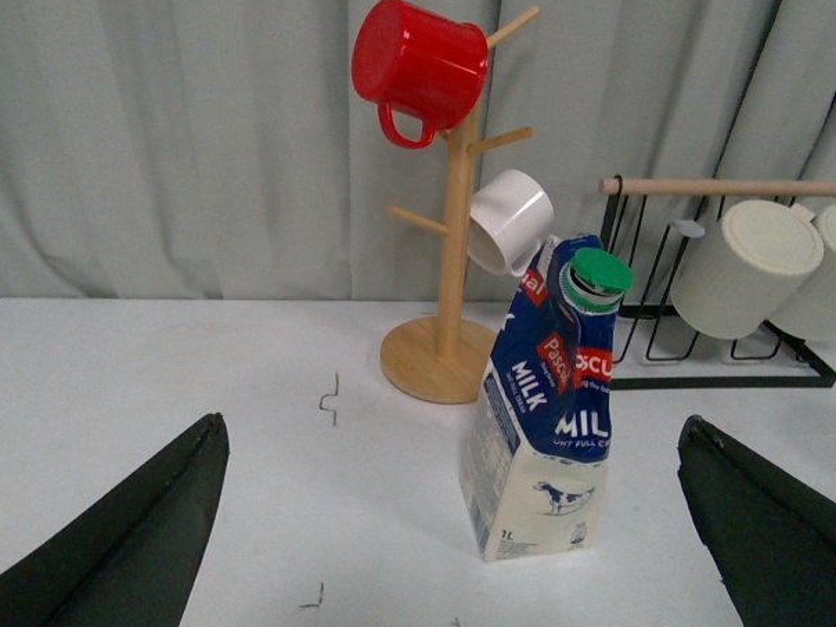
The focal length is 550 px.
Prompt: The cup and the round wooden stand @ (431,377): which one is closer to the gripper's fingertips?
Response: cup

Prompt: From the camera's view, to reach the small white mug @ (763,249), which way must the cup travel horizontally?
Response: right

Prompt: Taking the cup as the starting point, is the small white mug up or down in the frame?
Response: down

Prompt: Does moving the gripper forward 200 mm result in the fingertips passing the small white mug?
Response: no

